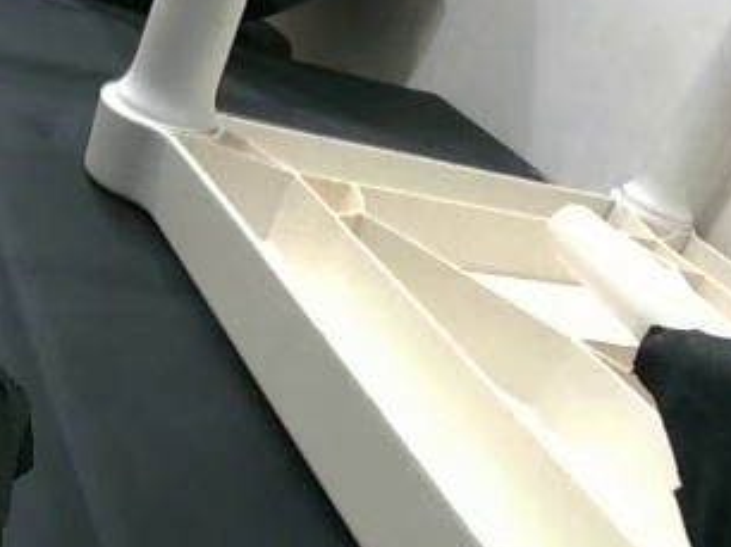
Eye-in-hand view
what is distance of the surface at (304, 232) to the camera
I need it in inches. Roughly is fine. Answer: Approx. 15 inches.
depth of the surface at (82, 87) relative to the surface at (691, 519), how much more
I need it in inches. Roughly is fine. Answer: Approx. 16 inches.
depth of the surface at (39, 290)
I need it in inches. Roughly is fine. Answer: Approx. 13 inches.
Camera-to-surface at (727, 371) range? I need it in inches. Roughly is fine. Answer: Approx. 4 inches.
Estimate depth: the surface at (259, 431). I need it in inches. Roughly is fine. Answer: Approx. 12 inches.
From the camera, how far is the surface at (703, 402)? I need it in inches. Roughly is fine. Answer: Approx. 4 inches.
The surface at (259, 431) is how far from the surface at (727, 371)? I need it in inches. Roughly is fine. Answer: Approx. 9 inches.
